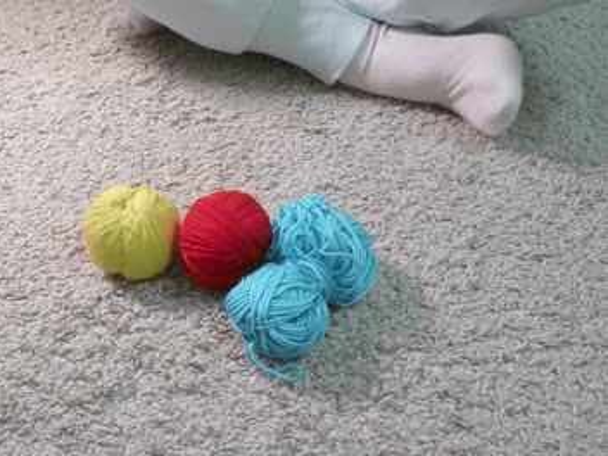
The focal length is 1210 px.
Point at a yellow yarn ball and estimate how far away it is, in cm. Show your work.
Pixel: (132, 232)
Opposite edges: (87, 216), (175, 244)
Size in pixels = √((175 - 87)² + (244 - 216)²) = 92 px
True size ≈ 6.3 cm
Distance = focal length × true size / size in pixels = 1210 × 6.3 / 92 = 82.9 cm
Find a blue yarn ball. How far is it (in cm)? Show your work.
Pixel: (280, 313)
Opposite edges: (265, 370), (296, 259)
Size in pixels = √((296 - 265)² + (370 - 259)²) = 115 px
True size ≈ 7.5 cm
Distance = focal length × true size / size in pixels = 1210 × 7.5 / 115 = 78.9 cm
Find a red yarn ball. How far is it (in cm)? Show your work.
Pixel: (223, 239)
Opposite edges: (197, 282), (251, 196)
Size in pixels = √((251 - 197)² + (282 - 196)²) = 102 px
True size ≈ 6.9 cm
Distance = focal length × true size / size in pixels = 1210 × 6.9 / 102 = 81.9 cm
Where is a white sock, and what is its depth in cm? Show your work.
Pixel: (443, 73)
Opposite edges: (356, 54), (522, 90)
Size in pixels = √((522 - 356)² + (90 - 54)²) = 170 px
True size ≈ 13.6 cm
Distance = focal length × true size / size in pixels = 1210 × 13.6 / 170 = 96.8 cm
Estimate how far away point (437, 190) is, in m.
0.919
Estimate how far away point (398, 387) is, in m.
0.798
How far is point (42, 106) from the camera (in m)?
0.990
